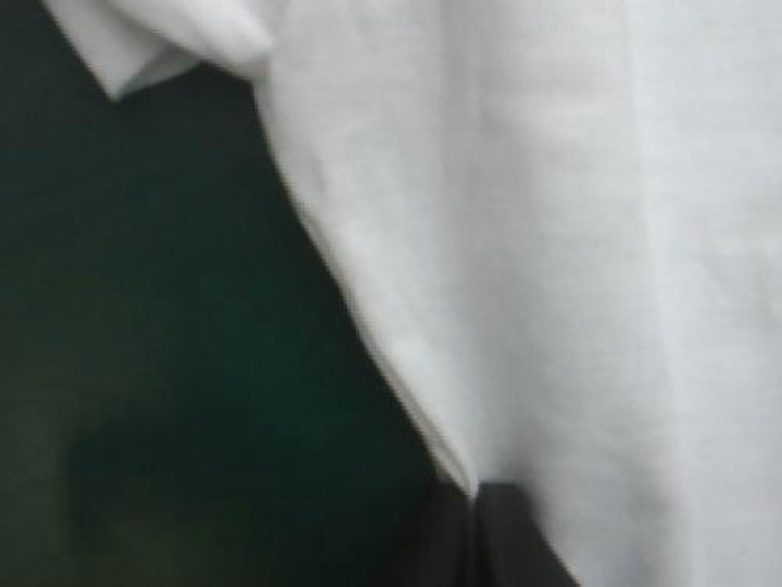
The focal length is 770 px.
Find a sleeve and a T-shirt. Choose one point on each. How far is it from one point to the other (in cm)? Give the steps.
Sleeve: pixel (136, 42), depth ≈ 10.1 cm
T-shirt: pixel (646, 245), depth ≈ 11.3 cm
Difference in the image plane ≈ 7.4 cm
Depth difference = 11.3 - 10.1 = 1.2 cm
Distance = √(difference in the image plane² + depth difference²) = √(7.4² + 1.2²) = 7.5 cm
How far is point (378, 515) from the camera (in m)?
0.120
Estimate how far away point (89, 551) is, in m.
0.117
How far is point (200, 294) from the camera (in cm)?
11.1
